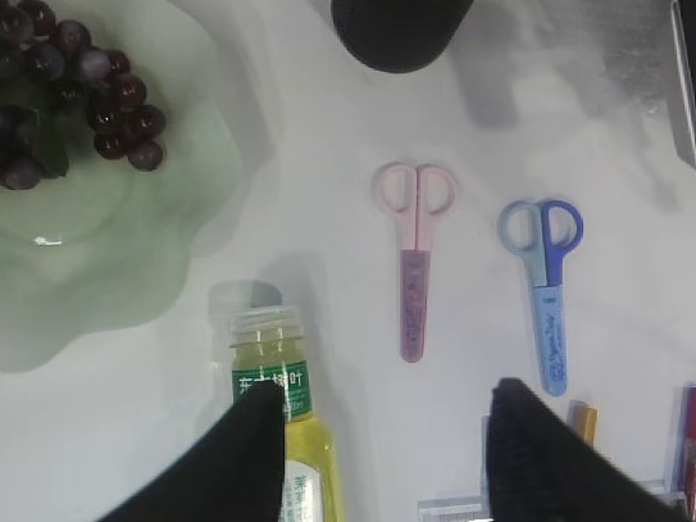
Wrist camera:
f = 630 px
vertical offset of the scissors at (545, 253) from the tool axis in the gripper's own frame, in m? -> For the arm to point straight at the scissors at (545, 253), its up/down shift in the end effector's frame is 0.068 m down.
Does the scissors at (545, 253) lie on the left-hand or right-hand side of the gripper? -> Confirmed: right.
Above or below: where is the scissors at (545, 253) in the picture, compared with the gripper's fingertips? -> The scissors at (545, 253) appears above the gripper's fingertips in the picture.
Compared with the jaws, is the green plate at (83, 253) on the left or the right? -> Left, I think.
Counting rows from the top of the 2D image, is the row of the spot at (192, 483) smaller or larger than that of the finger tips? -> The row number is larger for the spot at (192, 483).
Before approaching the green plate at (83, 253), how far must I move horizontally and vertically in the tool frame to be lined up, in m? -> Move 0.170 m to the left and 0.055 m down.
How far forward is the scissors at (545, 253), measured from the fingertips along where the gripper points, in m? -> 0.273 m more.
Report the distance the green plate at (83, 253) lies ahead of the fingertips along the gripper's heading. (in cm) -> Roughly 23.6 cm ahead of the tips.
